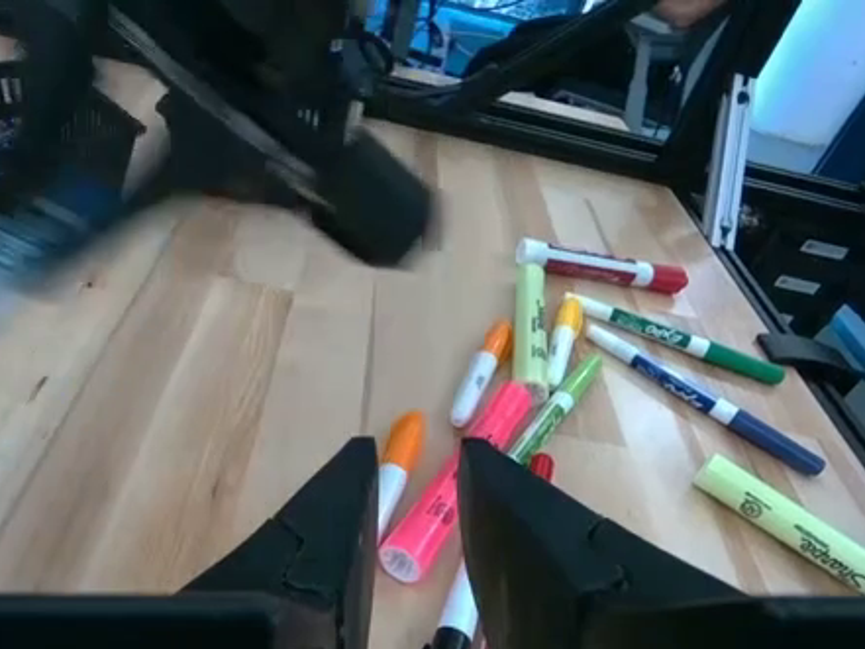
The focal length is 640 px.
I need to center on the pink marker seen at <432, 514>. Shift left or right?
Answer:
Looks like right.
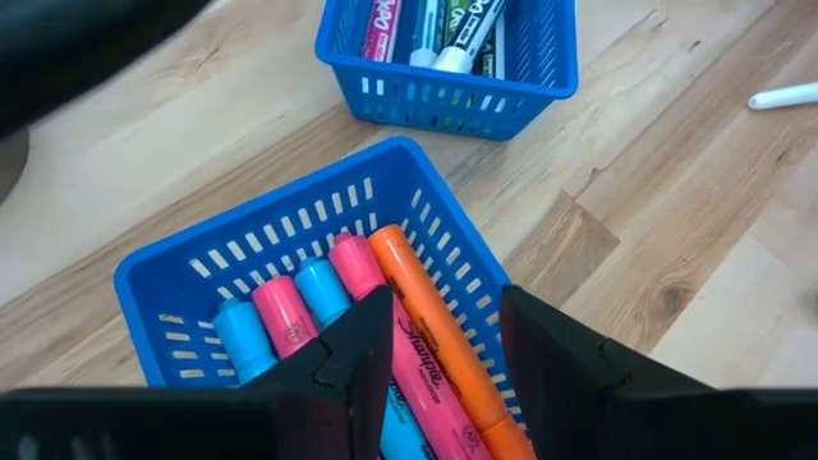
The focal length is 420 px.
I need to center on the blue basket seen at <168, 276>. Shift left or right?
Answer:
Looks like left.
